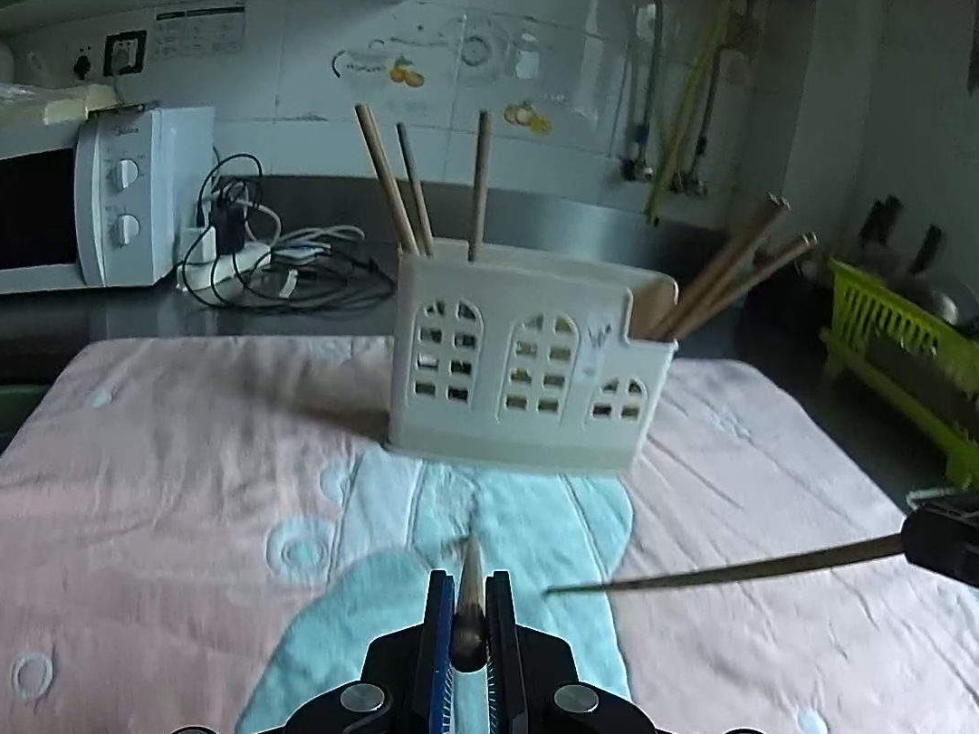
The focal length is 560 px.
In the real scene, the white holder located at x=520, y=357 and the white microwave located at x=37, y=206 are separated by 69.6 cm, point to point.
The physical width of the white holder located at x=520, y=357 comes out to 18.7 cm.
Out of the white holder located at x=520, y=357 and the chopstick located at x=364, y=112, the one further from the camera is the white holder.
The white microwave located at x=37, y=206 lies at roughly 53.1 cm from the camera.
